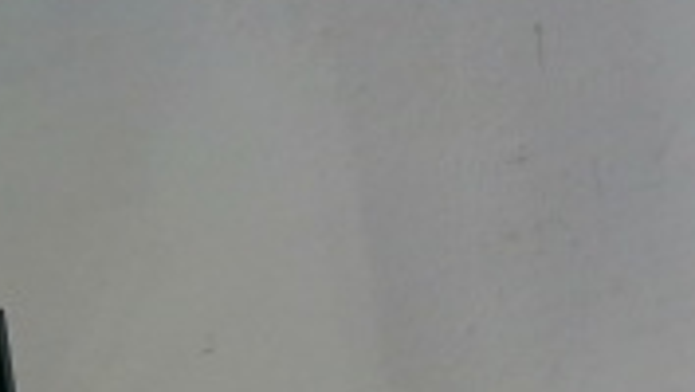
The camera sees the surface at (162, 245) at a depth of 29.4 centimeters.
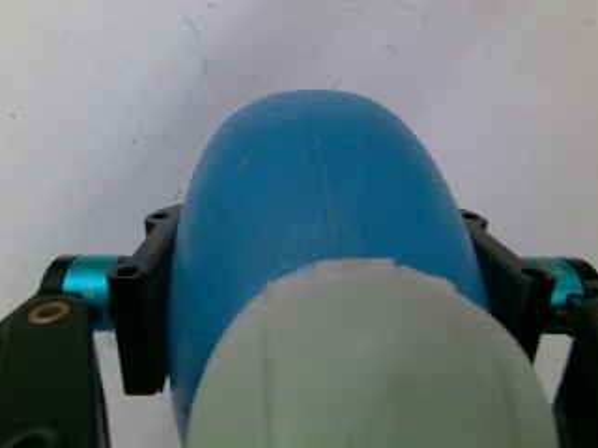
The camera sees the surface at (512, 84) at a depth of 23.4 centimeters.
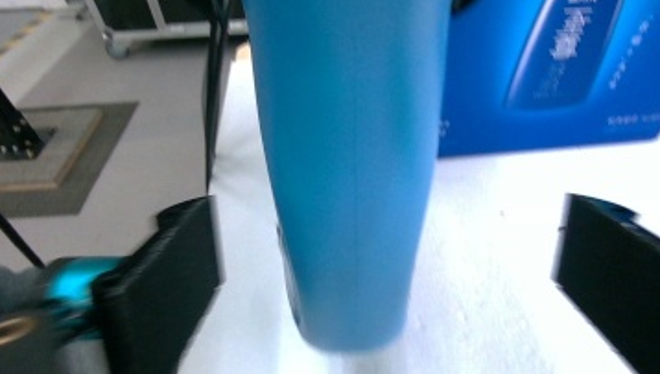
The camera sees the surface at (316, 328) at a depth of 13.8 centimeters.
